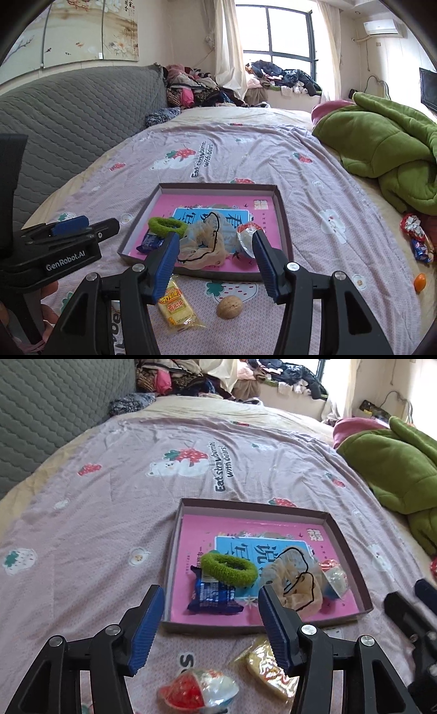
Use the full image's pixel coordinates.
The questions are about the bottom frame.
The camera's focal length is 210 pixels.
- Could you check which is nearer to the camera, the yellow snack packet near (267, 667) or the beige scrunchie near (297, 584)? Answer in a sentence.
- The yellow snack packet is in front.
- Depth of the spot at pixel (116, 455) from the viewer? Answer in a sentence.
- That's 19.7 inches.
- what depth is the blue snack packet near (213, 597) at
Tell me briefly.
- Around 9.4 inches.
